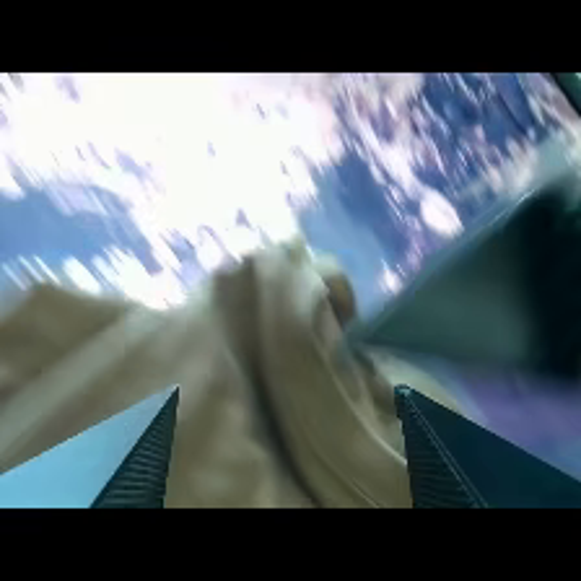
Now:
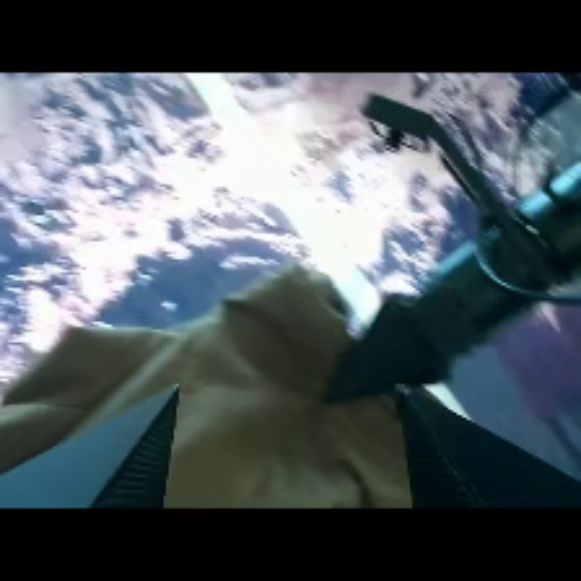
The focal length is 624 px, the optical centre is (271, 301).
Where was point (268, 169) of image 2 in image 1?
[185, 147]
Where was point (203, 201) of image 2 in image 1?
[93, 175]
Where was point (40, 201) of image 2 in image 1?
out of view
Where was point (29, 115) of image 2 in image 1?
out of view
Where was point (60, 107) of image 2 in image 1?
out of view
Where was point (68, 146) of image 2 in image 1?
out of view
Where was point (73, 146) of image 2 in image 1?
out of view
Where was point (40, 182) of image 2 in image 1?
out of view
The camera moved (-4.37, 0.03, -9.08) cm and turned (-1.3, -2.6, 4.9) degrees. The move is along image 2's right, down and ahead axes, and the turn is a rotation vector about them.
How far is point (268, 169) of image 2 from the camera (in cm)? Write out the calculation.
Same point in image 1: (185, 147)
Lens distortion: small
With the camera's turn undone = (185, 147) rotated by (1.3, 2.6, -4.9) degrees = (200, 140)
Disparity in x = 200 - 268 = -68 px
Pixels from centre = 200 - 271 = -71 px
Depth = (focal length × move right - pixels from centre × move ahead) / disparity = (624 × (-4.37) - (-71) × (-9.08)) / (-68) = (-2726.88 - 644.68) / (-68) = -3371.56 / (-68) = 49.6 cm
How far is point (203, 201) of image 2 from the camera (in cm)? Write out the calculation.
Same point in image 1: (93, 175)
Lens distortion: small
With the camera's turn undone = (93, 175) rotated by (1.3, 2.6, -4.9) degrees = (112, 176)
Disparity in x = 112 - 203 = -91 px
Pixels from centre = 112 - 271 = -159 px
Depth = (focal length × move right - pixels from centre × move ahead) / disparity = (624 × (-4.37) - (-159) × (-9.08)) / (-91) = (-2726.88 - 1443.72) / (-91) = -4170.6 / (-91) = 45.8 cm
